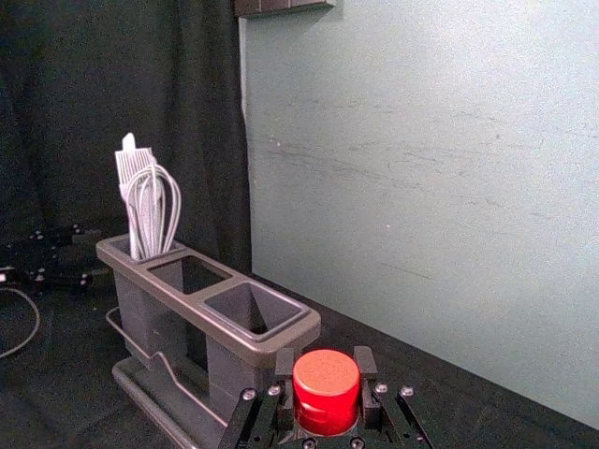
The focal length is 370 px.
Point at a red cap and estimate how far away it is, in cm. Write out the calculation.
Pixel: (327, 382)
Endpoints: (293, 392), (359, 392)
Size in the image = 359 - 293 = 66 px
Physical size: about 2.5 cm
Depth = focal length * physical size / size in the image = 370 * 2.5 / 66 = 14.0 cm
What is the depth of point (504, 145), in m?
0.61
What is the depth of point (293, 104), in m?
0.87
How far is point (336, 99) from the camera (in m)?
0.80
